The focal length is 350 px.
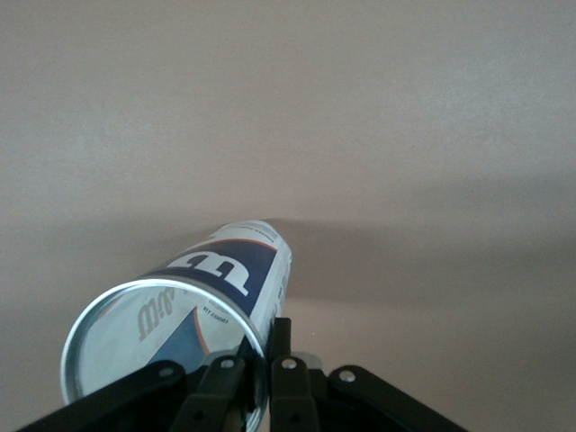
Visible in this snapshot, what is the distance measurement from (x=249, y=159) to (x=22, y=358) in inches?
12.25

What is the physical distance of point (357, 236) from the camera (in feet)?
1.054

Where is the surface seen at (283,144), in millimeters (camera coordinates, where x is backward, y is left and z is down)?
(-312, 7, -67)

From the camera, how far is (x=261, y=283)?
16.0cm

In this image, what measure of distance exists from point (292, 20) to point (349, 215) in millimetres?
176

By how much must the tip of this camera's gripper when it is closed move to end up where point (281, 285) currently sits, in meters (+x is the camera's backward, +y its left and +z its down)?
(-0.032, -0.005, -0.025)

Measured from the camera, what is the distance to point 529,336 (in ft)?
1.075

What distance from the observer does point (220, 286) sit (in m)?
0.135

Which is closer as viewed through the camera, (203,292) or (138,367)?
(203,292)

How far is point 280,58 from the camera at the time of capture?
0.301 meters

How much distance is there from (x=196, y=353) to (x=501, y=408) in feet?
1.054

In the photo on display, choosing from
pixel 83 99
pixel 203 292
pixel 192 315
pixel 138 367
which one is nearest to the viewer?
pixel 203 292

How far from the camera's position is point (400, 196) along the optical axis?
1.031 ft

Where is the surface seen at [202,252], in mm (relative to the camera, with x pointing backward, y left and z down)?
(-166, 42, 16)

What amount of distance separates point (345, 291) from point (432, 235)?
9.5cm

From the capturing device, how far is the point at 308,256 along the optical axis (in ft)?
1.069

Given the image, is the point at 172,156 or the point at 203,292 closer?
the point at 203,292

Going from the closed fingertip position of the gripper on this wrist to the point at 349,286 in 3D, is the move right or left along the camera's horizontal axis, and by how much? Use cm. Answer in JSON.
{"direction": "right", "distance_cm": 6.6}

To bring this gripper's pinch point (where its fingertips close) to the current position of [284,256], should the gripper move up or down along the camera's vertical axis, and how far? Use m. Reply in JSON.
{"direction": "up", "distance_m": 0.035}

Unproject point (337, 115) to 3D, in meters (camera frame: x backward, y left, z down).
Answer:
(-0.306, -0.041, -0.092)

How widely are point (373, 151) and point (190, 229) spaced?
7.19 inches

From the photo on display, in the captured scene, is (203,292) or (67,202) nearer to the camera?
(203,292)

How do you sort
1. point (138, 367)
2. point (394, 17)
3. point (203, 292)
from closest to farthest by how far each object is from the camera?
point (203, 292), point (138, 367), point (394, 17)

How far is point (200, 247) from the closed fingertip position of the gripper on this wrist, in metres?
0.063

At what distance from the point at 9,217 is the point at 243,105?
0.824ft

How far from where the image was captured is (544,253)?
0.316m

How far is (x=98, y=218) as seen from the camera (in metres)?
0.330
